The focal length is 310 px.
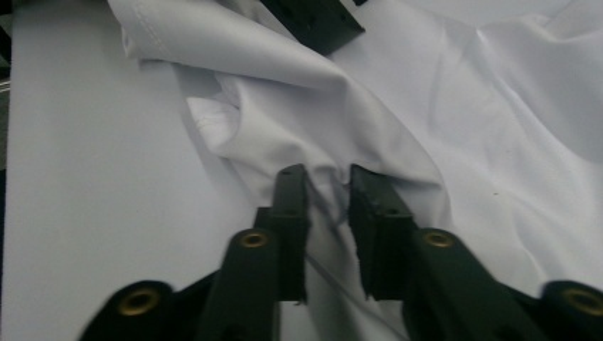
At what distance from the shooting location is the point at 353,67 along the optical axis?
14.9cm

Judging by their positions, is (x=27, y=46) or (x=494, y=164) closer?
(x=494, y=164)

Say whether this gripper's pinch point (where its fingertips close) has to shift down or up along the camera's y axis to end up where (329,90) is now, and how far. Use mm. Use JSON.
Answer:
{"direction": "up", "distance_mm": 34}

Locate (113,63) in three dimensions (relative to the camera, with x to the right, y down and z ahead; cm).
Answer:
(-9.1, -5.2, 14.8)

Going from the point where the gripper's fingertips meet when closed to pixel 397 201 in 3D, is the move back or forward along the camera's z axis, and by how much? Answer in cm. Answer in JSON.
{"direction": "back", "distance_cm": 3.3}

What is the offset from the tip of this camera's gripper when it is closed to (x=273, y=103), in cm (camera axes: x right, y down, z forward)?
(-1.9, -3.2, 0.3)

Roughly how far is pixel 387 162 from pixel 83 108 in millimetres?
131

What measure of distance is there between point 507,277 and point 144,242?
0.117m

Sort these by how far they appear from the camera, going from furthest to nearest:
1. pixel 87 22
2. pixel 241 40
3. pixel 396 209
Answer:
pixel 87 22 > pixel 241 40 > pixel 396 209

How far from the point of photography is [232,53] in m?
0.103

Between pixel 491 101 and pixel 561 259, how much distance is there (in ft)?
0.221

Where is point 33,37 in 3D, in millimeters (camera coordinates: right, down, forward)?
(-135, -67, 155)

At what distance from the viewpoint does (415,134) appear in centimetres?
12.5

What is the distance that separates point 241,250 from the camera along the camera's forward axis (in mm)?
63

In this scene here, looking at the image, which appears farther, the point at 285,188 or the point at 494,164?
the point at 494,164

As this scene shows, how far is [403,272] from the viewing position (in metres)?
0.074

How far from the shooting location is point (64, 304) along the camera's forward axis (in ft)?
0.322

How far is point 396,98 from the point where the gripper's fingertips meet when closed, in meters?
0.057

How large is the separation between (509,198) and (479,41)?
8.9 centimetres

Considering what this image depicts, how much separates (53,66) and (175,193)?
97 millimetres

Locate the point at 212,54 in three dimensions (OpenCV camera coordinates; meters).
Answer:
(-0.031, -0.040, 0.107)

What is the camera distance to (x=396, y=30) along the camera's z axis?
15.5cm

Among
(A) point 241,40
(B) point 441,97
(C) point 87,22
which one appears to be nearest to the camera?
(A) point 241,40

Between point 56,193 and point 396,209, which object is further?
point 56,193

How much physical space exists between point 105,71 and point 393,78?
5.33 inches

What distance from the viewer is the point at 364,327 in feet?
0.274

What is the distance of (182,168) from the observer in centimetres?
12.3
